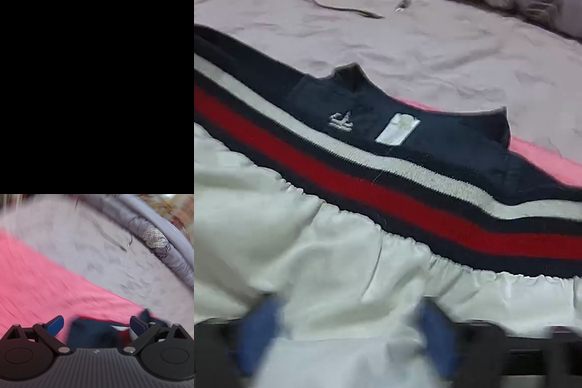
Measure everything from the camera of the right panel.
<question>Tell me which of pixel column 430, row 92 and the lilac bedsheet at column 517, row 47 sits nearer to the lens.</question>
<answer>Pixel column 430, row 92.</answer>
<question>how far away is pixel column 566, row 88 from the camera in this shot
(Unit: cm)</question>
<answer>42.0 cm.</answer>
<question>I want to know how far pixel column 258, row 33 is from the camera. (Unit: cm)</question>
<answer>46.1 cm.</answer>
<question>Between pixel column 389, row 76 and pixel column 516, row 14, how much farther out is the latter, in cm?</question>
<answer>26.8 cm.</answer>
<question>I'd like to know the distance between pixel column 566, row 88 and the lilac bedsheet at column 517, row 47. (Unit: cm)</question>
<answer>12.3 cm.</answer>
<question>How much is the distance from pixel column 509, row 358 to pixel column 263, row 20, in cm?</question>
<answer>56.2 cm.</answer>
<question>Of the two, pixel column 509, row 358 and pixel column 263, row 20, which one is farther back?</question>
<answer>Pixel column 263, row 20.</answer>
